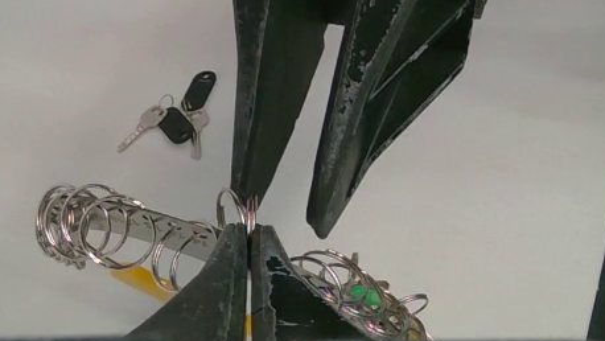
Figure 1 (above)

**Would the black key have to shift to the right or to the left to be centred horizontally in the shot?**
right

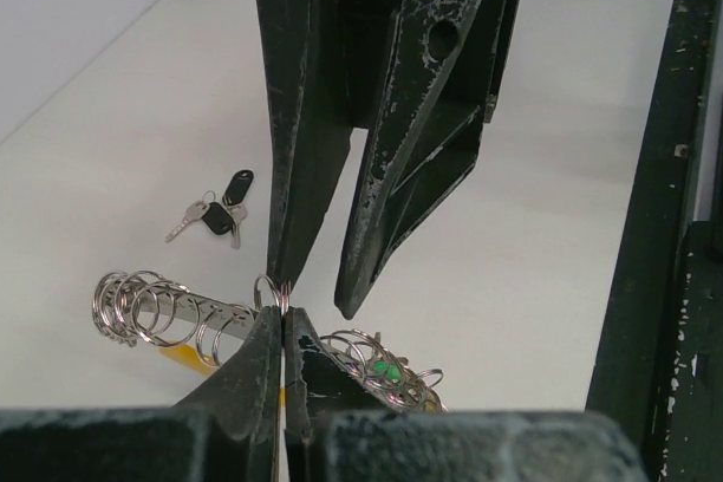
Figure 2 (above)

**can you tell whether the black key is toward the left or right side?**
left

